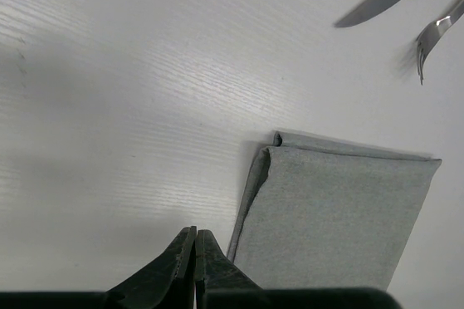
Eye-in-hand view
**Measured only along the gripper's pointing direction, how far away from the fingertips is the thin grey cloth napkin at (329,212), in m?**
0.116 m

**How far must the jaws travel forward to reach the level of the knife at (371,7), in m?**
0.210 m

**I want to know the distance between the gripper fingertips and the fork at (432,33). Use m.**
0.319 m

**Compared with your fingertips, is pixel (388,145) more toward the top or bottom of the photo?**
Top

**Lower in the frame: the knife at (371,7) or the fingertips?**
The fingertips

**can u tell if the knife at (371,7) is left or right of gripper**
Right

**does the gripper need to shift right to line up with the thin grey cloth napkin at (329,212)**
Yep

